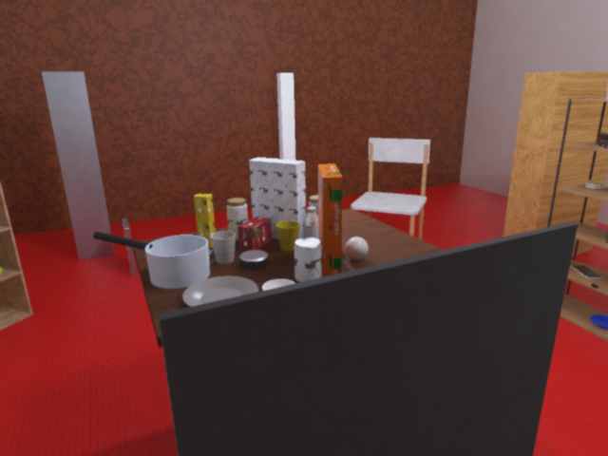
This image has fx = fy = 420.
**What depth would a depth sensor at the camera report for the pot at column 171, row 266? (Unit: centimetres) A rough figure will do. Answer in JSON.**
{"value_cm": 112}

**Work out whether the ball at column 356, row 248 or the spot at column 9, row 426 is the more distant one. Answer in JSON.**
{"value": "spot at column 9, row 426"}

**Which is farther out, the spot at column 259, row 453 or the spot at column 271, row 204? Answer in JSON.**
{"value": "spot at column 271, row 204"}

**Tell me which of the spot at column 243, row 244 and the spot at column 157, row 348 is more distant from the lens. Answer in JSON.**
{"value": "spot at column 157, row 348"}

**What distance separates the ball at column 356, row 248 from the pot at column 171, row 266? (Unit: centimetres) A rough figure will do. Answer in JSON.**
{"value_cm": 53}

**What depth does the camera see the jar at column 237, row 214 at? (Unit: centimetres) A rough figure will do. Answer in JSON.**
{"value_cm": 146}

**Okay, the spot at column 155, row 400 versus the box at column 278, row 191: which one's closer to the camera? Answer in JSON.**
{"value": "box at column 278, row 191"}

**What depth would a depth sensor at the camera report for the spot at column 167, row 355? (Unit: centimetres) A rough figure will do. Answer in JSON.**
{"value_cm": 63}

